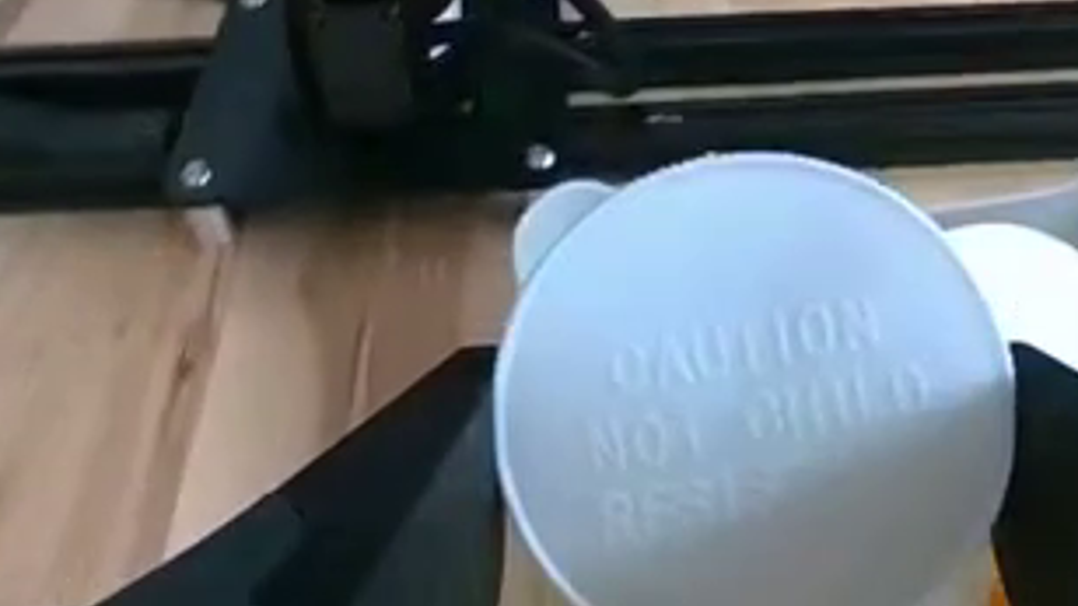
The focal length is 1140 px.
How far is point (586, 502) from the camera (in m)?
0.091
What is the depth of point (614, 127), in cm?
36.9
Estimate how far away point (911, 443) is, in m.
0.092
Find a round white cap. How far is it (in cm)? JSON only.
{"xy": [754, 380], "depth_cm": 9.2}
